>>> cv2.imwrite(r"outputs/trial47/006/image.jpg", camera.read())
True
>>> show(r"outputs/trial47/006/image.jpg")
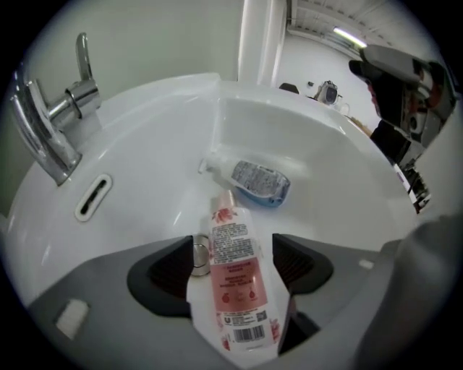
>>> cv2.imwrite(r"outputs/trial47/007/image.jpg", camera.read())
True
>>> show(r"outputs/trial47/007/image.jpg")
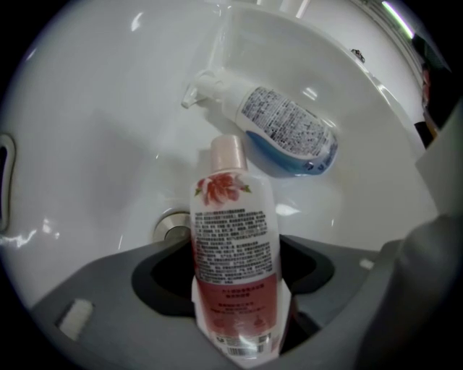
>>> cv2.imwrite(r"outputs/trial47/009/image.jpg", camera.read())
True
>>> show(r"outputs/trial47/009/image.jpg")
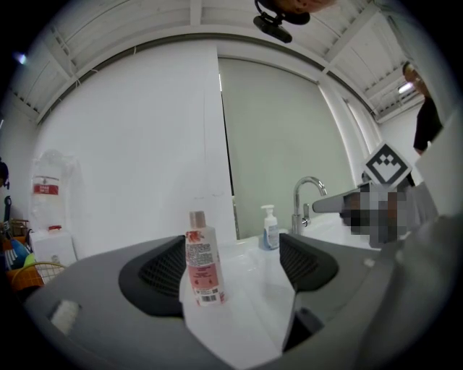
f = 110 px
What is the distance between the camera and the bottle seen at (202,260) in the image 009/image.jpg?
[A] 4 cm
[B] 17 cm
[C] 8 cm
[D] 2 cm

[B] 17 cm

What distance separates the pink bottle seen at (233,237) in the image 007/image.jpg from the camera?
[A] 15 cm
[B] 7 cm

[B] 7 cm

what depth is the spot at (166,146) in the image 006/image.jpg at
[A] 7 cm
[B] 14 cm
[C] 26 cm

[B] 14 cm

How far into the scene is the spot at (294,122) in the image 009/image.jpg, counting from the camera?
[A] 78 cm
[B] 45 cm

[A] 78 cm

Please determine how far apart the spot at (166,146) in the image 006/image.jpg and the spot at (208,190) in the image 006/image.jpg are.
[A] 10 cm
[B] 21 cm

[A] 10 cm

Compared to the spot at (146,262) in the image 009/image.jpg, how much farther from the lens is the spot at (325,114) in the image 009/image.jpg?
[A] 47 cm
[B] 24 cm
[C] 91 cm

[C] 91 cm

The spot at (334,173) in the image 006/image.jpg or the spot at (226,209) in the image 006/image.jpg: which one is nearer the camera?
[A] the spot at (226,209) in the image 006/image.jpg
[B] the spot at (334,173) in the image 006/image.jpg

[A] the spot at (226,209) in the image 006/image.jpg

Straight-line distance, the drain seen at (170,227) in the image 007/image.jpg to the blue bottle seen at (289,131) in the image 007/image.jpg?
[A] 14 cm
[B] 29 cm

[A] 14 cm

